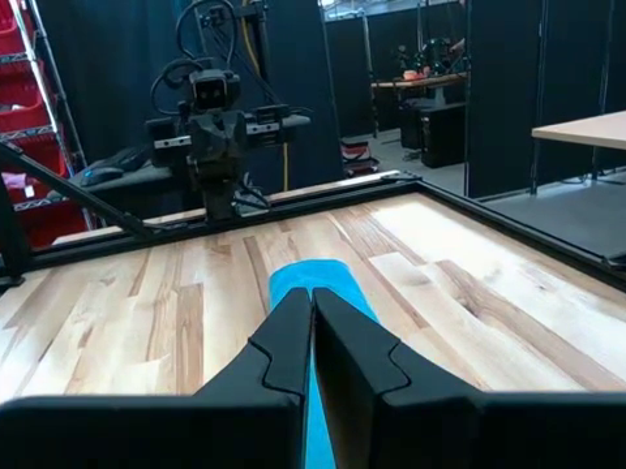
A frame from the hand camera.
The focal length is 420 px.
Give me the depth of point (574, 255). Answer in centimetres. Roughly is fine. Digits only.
50

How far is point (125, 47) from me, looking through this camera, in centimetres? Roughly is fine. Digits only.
236

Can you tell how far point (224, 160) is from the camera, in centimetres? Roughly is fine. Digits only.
71

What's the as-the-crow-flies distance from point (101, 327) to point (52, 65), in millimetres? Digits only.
2284

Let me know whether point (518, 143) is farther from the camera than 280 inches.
No

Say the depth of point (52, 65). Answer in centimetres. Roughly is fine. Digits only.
217

